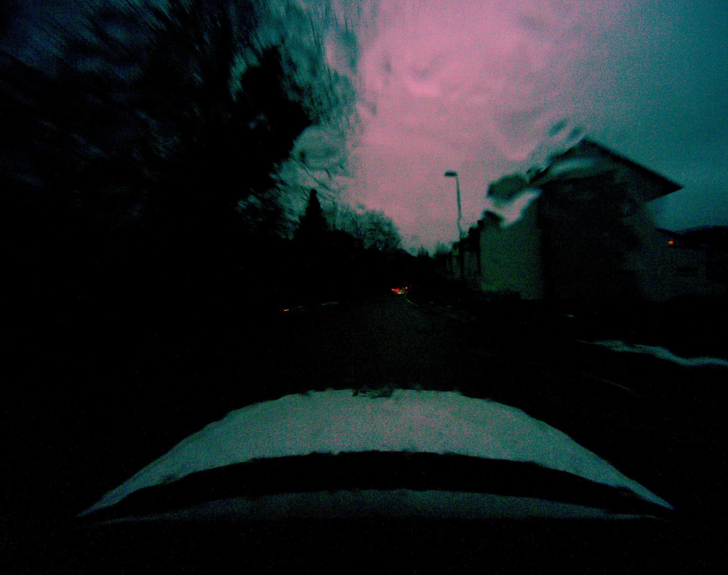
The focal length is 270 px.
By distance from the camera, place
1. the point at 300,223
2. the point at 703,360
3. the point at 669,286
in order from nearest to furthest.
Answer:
the point at 703,360
the point at 300,223
the point at 669,286

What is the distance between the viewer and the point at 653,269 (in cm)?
1686

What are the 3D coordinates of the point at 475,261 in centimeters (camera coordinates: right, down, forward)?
(781, -175, 2002)

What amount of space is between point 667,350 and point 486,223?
14.5 m

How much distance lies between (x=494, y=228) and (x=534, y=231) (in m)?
2.52

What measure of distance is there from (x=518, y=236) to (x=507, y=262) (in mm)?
1883

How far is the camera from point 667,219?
55.0 ft

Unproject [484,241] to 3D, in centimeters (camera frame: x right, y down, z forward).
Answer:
(779, -296, 1843)

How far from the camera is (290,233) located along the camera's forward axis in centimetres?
1448

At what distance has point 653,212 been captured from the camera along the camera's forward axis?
55.6ft

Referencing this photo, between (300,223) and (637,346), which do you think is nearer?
(637,346)

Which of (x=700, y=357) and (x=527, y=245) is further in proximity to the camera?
(x=527, y=245)

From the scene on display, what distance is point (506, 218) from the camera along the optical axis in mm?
18309

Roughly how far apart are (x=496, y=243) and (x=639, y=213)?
864 centimetres

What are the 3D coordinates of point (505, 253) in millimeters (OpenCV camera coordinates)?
(9124, -2162, 18188)

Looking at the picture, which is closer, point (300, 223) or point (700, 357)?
point (700, 357)

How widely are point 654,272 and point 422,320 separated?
16.0 m

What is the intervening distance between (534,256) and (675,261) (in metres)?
7.95

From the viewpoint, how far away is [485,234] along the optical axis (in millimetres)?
17830

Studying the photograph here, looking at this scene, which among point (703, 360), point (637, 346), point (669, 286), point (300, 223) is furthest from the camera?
point (669, 286)

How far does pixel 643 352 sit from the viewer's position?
5378 millimetres

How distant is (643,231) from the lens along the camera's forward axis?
16999mm

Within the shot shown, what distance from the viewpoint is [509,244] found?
59.6 feet
